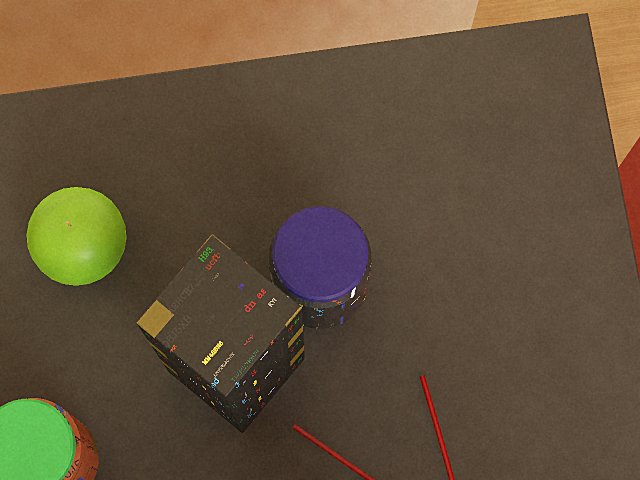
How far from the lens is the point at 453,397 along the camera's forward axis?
1.25m

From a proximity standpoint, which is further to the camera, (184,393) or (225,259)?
(184,393)

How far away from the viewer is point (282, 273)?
1158 millimetres

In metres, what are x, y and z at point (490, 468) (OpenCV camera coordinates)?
(0.134, 0.180, 1.242)

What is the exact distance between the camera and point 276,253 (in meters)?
1.16

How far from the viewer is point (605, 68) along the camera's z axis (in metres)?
2.27

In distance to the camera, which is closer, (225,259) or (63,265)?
(225,259)

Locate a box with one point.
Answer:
(226, 333)

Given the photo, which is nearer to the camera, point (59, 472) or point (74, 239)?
point (59, 472)

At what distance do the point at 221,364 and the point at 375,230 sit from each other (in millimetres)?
294

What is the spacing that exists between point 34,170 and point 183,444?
0.26 meters

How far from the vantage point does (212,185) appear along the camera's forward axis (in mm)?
1293

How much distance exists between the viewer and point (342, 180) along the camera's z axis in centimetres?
129.4

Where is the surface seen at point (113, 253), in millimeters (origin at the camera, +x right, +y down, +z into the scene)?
(-161, 10, 1228)

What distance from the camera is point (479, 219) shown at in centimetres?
128.6

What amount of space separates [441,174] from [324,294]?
194 mm

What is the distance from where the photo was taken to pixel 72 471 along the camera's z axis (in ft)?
3.74

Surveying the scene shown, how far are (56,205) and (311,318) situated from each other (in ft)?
0.71
